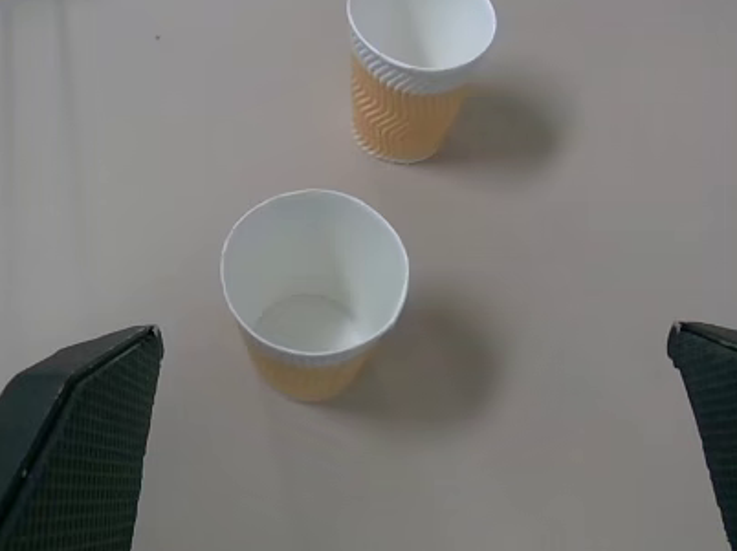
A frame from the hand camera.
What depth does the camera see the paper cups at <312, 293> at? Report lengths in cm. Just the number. 35.7
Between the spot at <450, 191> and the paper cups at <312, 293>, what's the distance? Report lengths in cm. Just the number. 10.1
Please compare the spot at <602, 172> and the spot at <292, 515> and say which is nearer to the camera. spot at <292, 515>
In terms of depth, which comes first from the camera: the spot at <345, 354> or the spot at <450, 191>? spot at <345, 354>
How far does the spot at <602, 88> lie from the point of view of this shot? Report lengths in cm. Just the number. 45.0
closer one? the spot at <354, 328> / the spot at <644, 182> spot at <354, 328>
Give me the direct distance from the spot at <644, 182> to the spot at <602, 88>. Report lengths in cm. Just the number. 7.0
